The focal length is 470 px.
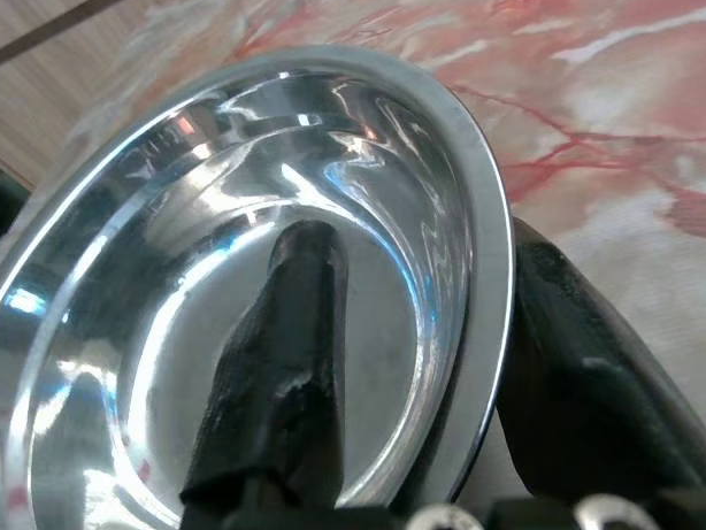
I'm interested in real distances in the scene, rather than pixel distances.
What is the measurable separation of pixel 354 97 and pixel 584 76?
0.086 m

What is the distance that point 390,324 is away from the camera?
4.92 inches

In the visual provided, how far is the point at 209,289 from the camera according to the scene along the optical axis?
161 millimetres

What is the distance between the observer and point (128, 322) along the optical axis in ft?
0.514

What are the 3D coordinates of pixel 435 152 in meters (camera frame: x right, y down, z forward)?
(0.018, -0.025, 0.101)

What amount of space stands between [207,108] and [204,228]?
4.1 cm

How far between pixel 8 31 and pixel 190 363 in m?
1.021

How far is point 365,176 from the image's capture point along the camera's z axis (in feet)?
0.449

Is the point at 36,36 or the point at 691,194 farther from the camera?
the point at 36,36

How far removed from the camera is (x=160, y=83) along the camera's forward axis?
34.6 centimetres

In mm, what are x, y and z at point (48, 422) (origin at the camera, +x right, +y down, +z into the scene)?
(-88, 45, 134)

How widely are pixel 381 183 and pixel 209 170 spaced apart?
0.063m

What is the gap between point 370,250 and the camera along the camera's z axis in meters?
0.138

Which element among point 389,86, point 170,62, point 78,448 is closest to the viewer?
point 389,86

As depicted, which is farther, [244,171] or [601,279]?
[244,171]

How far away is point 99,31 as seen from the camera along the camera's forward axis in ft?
2.812

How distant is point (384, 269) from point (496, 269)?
0.065 meters

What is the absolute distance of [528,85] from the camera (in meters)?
0.162

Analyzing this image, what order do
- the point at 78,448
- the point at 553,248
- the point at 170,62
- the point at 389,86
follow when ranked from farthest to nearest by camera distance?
the point at 170,62 → the point at 78,448 → the point at 389,86 → the point at 553,248

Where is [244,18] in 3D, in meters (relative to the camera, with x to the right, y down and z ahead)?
(-0.085, -0.192, 0.358)

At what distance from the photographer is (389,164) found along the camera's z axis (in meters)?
0.127

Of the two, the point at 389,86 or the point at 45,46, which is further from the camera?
the point at 45,46
